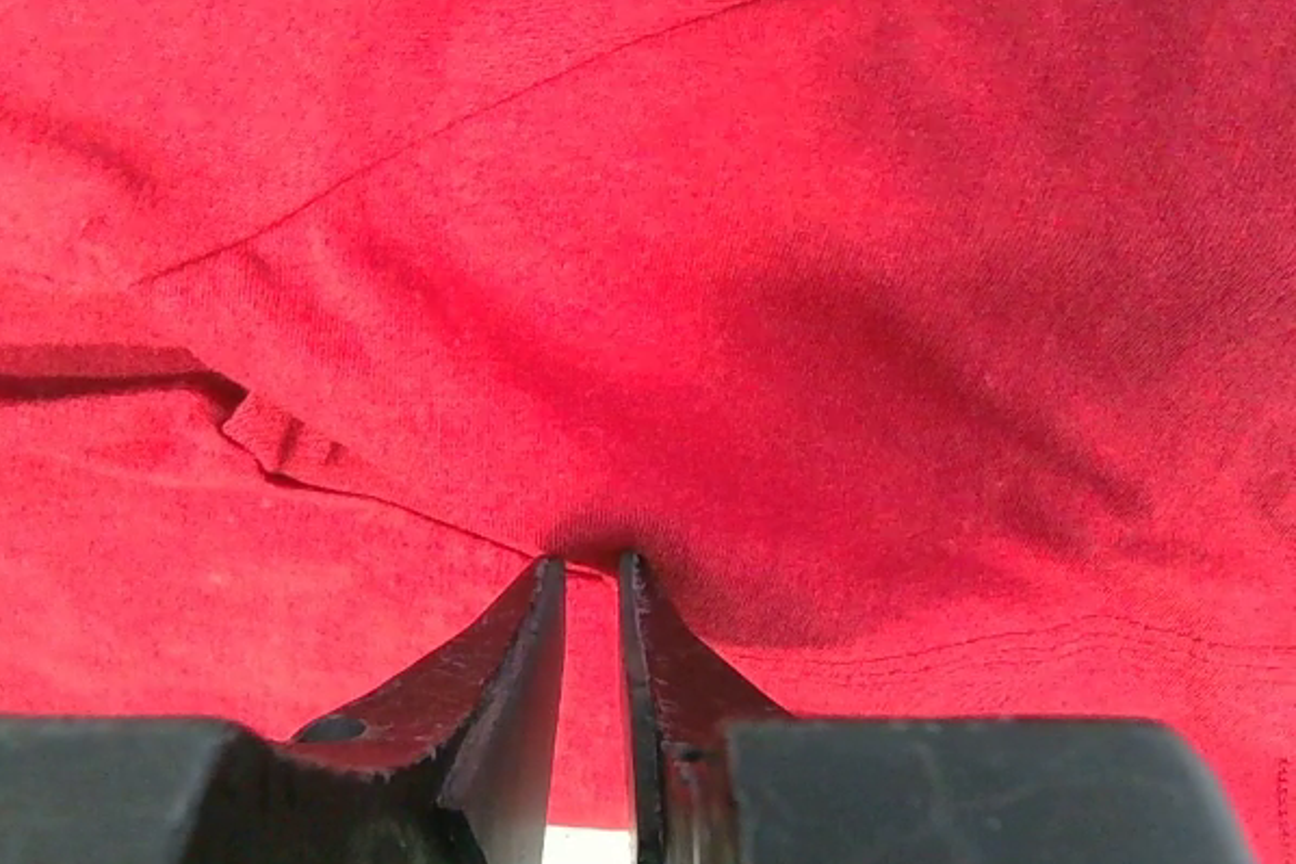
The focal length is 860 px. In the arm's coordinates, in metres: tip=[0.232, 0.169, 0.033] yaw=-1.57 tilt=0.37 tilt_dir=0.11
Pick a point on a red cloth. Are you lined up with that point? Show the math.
Red cloth: pixel (854, 286)
Going straight down, the gripper lands at: (593, 549)
Error right in the picture ~ 0.041 m
Error up in the picture ~ 0.050 m
Picture right, in the arm's axes = (cos(yaw), sin(yaw)) = (cos(-1.57), sin(-1.57)) = (0.001, -1.000)
Picture up, in the arm's axes = (-sin(yaw), cos(yaw)) = (1.000, 0.001)
Move = error right * picture right + error up * picture up = 0.041 * (0.001, -1.000) + 0.050 * (1.000, 0.001) = (0.050, -0.041) m
New position = tip + move = (0.232, 0.169) + (0.050, -0.041) = (0.282, 0.128) m
Distance to move = sqrt(0.050**2 + (-0.041)**2) = 0.065 m
Lined up (within 0.02 m)? 0.065 >= 0.02, so no
